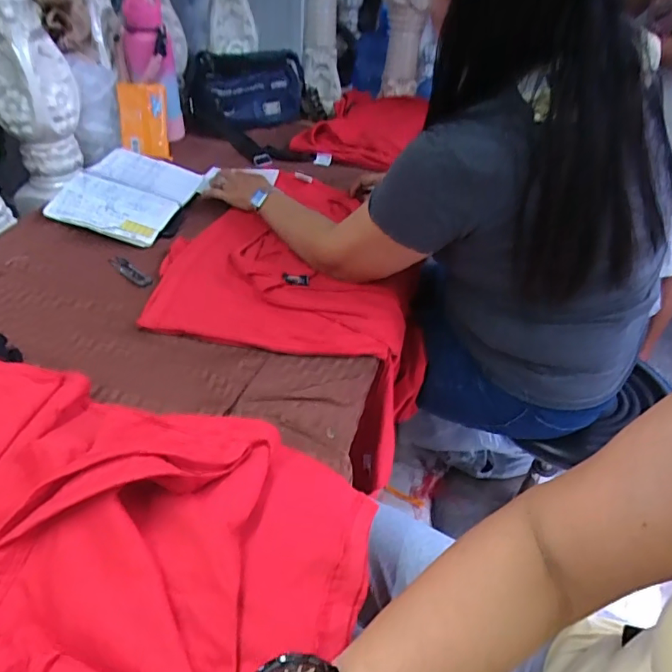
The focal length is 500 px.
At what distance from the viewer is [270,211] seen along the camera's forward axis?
0.832 m

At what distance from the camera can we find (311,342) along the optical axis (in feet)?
2.115

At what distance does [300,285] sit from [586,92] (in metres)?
0.421

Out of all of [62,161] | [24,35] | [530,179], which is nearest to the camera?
[530,179]

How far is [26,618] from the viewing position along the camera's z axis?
1.182ft

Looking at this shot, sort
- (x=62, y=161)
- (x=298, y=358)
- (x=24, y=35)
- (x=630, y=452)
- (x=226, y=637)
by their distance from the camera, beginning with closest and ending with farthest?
(x=630, y=452) → (x=226, y=637) → (x=298, y=358) → (x=24, y=35) → (x=62, y=161)

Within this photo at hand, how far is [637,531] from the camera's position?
0.269 meters

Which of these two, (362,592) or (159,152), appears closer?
(362,592)

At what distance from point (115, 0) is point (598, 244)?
3.296 feet

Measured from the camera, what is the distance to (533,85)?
513 mm

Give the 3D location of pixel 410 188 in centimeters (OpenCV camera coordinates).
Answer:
(8.6, -17.0, 58.1)

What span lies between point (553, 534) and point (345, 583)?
0.575 feet

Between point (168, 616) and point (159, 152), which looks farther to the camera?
point (159, 152)

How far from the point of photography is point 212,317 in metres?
0.668

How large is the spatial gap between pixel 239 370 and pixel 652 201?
546mm

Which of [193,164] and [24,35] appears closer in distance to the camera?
[24,35]

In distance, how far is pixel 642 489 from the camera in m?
0.270

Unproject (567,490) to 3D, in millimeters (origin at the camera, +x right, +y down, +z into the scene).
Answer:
(149, 99, 323)

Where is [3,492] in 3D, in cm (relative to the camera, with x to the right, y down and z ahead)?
(-28.1, 13.2, 42.6)

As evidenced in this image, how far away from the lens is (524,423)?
0.758 meters

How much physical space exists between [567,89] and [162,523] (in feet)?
1.799

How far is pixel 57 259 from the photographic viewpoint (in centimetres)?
76.2

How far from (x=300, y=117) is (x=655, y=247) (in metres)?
0.900
